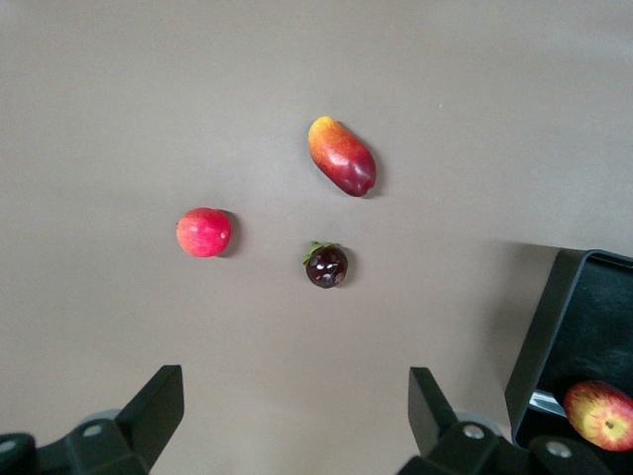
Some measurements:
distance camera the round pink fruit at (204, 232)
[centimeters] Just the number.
55.8
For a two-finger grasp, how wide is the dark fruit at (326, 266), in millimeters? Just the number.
56
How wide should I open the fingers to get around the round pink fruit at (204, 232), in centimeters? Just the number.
8.2
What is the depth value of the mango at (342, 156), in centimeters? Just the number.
50.1
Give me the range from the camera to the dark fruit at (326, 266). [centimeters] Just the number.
52.5
